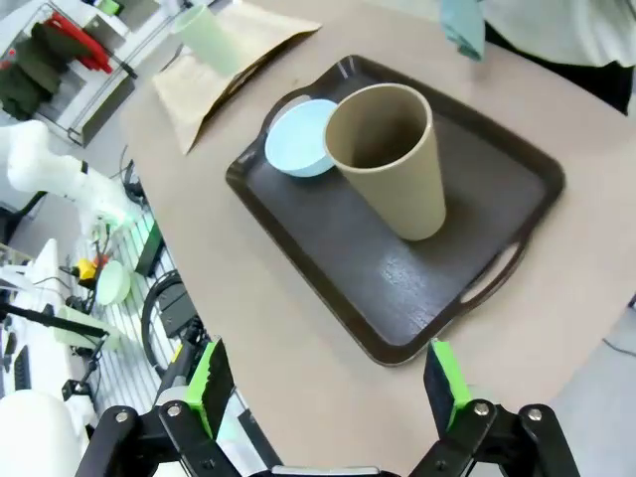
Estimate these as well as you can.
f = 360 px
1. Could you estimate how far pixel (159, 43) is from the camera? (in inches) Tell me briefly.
The camera sees pixel (159, 43) at a depth of 128.8 in.
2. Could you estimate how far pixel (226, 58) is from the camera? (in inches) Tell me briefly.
The camera sees pixel (226, 58) at a depth of 25.2 in.
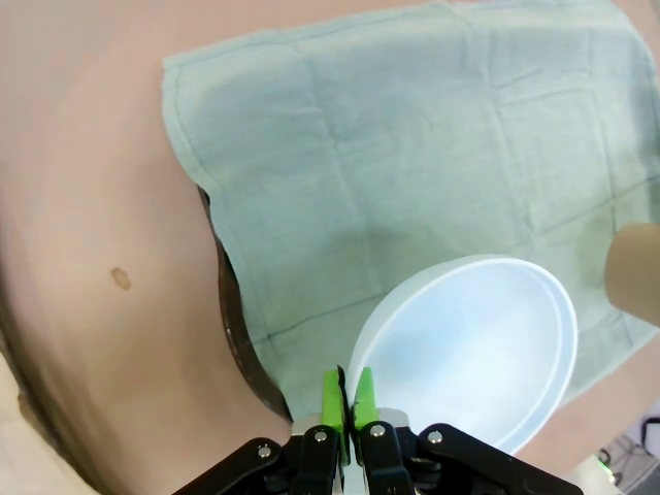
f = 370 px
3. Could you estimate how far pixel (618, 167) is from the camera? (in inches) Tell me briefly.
The camera sees pixel (618, 167) at a depth of 10.8 in.
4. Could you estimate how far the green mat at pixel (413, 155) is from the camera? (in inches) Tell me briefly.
The camera sees the green mat at pixel (413, 155) at a depth of 9.1 in.
